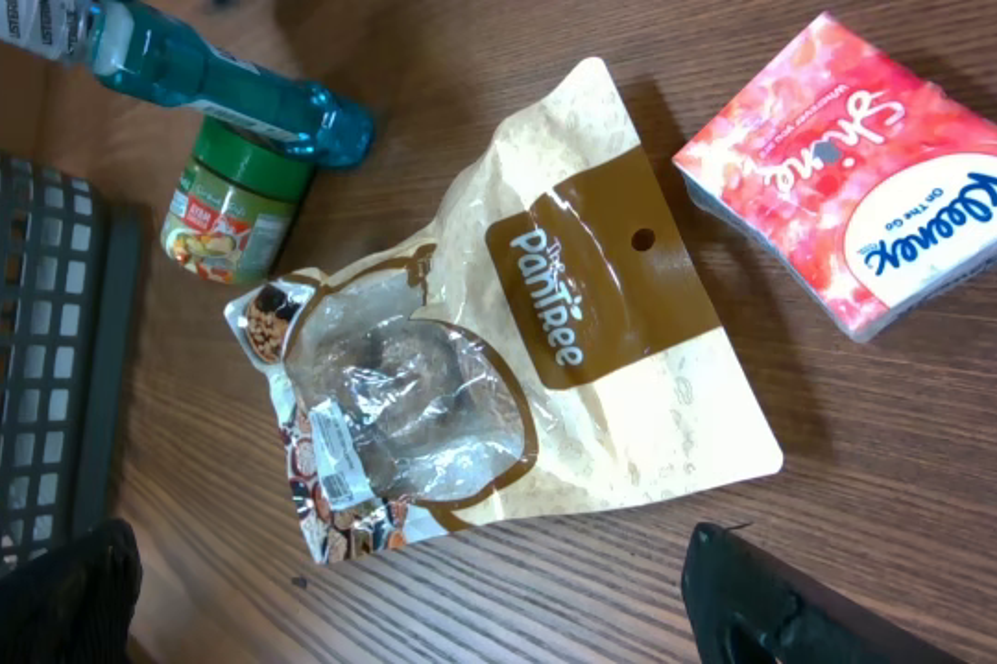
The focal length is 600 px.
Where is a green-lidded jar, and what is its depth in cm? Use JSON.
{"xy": [242, 183], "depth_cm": 32.0}
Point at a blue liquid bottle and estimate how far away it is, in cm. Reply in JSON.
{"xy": [144, 52], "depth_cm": 23.9}
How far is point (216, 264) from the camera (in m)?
0.339
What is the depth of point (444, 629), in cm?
26.3
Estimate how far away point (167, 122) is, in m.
0.527
